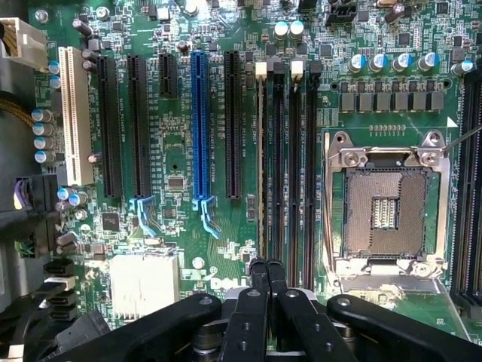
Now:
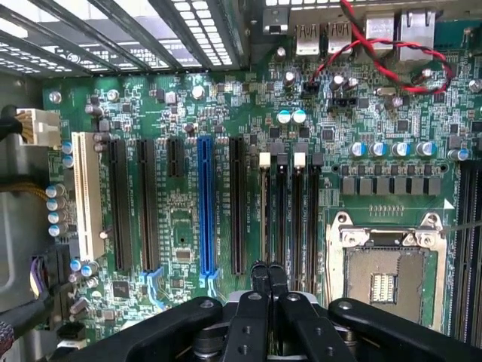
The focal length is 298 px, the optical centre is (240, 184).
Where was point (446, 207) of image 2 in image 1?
[449, 125]
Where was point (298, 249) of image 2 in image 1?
[296, 172]
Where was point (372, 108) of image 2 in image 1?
[372, 21]
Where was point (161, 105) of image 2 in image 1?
[153, 22]
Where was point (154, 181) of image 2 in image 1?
[145, 103]
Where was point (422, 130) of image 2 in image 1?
[425, 44]
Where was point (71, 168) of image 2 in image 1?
[58, 89]
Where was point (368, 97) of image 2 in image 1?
[368, 10]
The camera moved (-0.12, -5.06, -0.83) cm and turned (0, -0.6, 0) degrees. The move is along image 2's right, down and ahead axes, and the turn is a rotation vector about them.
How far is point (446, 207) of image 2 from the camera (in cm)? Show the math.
In image 1: (449, 125)
Lens distortion: small
Corrected for the turn = (449, 125) rotated by (0, 0.6, 0) degrees = (454, 125)
Parallax in y = 125 - 207 = -82 px
Pixels from centre = 125 - 184 = -59 px
Depth = (focal length * move down - pixels from centre * move ahead) / parallax = (298 * (-5.06) - (-59) * (-0.83)) / (-82) = (-1507.88 - 48.97) / (-82) = -1556.85 / (-82) = 19.0 cm
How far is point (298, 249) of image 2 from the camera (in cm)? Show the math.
In image 1: (296, 172)
Lens distortion: small
Corrected for the turn = (296, 172) rotated by (0, 0.6, 0) degrees = (299, 172)
Parallax in y = 172 - 249 = -77 px
Pixels from centre = 172 - 184 = -12 px
Depth = (focal length * move down - pixels from centre * move ahead) / parallax = (298 * (-5.06) - (-12) * (-0.83)) / (-77) = (-1507.88 - 9.96) / (-77) = -1517.84 / (-77) = 19.7 cm
